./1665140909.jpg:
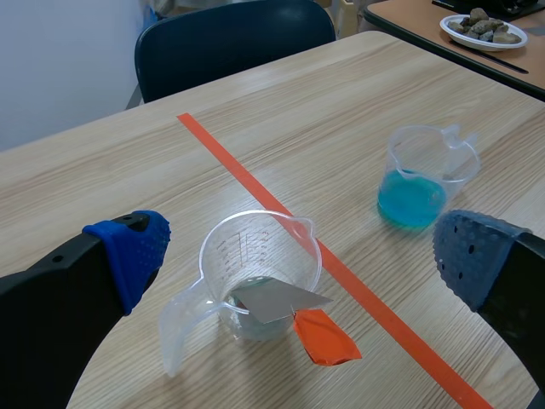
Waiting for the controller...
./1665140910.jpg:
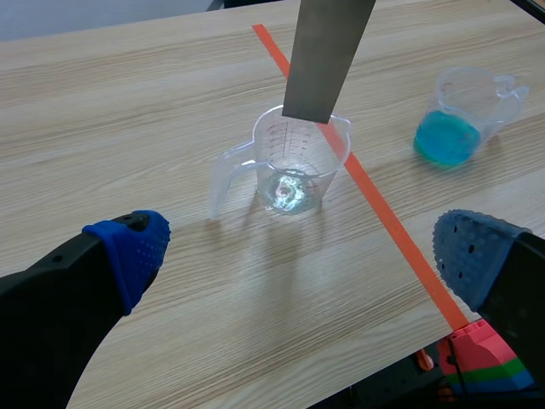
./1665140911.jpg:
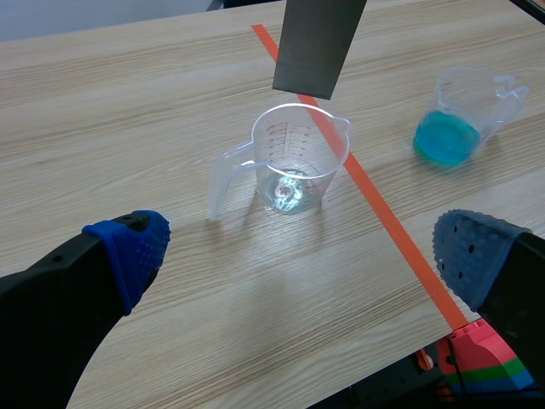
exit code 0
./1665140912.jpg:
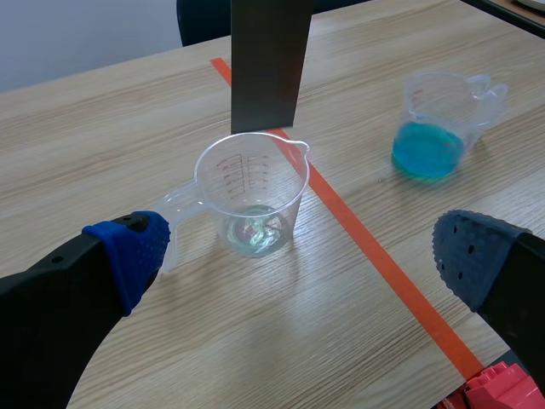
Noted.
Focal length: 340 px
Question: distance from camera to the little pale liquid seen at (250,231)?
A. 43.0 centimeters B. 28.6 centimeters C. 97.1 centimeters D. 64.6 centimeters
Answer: B. 28.6 centimeters

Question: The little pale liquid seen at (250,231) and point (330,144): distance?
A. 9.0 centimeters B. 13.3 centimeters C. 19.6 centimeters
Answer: C. 19.6 centimeters

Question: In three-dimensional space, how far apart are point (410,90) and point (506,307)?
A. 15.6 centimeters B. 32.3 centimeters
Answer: B. 32.3 centimeters

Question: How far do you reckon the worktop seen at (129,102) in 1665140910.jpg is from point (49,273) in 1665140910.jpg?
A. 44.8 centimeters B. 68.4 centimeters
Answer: A. 44.8 centimeters

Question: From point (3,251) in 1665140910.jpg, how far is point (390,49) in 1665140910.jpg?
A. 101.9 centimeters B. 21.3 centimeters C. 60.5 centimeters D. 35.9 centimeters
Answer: C. 60.5 centimeters

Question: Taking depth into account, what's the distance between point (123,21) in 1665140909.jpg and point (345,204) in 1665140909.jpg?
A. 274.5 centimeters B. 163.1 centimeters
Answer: B. 163.1 centimeters

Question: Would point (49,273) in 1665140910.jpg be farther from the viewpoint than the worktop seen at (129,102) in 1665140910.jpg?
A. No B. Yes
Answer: A. No

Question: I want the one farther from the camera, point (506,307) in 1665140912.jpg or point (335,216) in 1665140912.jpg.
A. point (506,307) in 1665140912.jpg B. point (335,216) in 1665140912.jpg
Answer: B. point (335,216) in 1665140912.jpg

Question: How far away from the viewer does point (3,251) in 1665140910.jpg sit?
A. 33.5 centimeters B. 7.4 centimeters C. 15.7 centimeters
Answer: A. 33.5 centimeters

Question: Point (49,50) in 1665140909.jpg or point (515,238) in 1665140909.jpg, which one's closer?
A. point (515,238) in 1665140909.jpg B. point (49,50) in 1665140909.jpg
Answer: A. point (515,238) in 1665140909.jpg

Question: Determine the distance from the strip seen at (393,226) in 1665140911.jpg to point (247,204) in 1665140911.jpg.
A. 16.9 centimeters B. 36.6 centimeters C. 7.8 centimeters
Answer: A. 16.9 centimeters

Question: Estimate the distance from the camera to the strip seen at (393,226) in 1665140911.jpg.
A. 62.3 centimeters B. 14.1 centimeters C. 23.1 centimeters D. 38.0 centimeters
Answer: D. 38.0 centimeters

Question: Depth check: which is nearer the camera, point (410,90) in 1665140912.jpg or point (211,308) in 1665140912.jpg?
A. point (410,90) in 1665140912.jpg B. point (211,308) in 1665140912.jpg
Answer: B. point (211,308) in 1665140912.jpg

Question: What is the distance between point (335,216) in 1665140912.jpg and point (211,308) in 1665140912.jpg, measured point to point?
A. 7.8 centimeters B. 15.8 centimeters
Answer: B. 15.8 centimeters

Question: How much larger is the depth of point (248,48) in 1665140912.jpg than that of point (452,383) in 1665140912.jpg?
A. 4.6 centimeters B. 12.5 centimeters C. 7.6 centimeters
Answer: A. 4.6 centimeters

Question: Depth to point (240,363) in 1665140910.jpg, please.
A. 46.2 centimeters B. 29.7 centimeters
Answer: B. 29.7 centimeters

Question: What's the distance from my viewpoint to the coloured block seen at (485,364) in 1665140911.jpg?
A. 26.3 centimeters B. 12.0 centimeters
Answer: A. 26.3 centimeters

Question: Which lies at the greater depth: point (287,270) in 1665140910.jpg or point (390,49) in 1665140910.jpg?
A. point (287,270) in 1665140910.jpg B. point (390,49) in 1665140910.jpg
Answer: B. point (390,49) in 1665140910.jpg

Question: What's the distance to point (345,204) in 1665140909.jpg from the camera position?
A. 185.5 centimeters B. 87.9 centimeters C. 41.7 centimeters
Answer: C. 41.7 centimeters

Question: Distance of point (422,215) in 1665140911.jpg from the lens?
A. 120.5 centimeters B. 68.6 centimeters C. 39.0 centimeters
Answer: C. 39.0 centimeters

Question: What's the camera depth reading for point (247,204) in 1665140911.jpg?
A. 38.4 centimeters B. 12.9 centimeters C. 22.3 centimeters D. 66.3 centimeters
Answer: A. 38.4 centimeters

